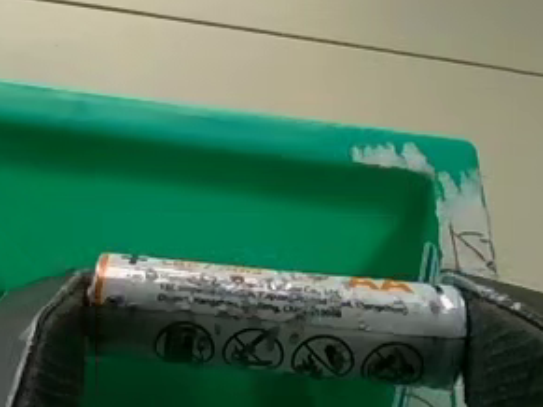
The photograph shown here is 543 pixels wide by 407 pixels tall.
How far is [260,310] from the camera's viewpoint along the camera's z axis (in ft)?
0.312

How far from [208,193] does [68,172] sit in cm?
2.9

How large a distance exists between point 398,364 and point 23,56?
0.602 feet

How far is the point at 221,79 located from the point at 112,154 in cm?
11.7

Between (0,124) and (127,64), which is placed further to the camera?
(127,64)

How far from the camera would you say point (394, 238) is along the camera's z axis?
6.33 inches

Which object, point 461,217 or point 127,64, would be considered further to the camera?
point 127,64

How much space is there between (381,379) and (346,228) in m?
0.064

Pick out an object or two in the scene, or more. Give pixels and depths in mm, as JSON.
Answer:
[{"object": "green bin", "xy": [6, 198], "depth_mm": 150}]

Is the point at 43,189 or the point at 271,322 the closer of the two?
the point at 271,322

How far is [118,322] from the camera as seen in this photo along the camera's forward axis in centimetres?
9.4

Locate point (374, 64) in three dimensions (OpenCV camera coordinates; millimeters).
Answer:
(36, -50, 279)

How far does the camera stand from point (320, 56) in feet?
0.899

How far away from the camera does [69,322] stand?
84mm

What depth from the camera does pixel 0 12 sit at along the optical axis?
9.63 inches

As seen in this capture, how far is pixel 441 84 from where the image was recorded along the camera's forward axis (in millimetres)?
282

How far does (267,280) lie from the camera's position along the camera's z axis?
0.096 meters

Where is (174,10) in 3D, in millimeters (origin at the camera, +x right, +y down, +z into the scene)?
(-35, -69, 267)
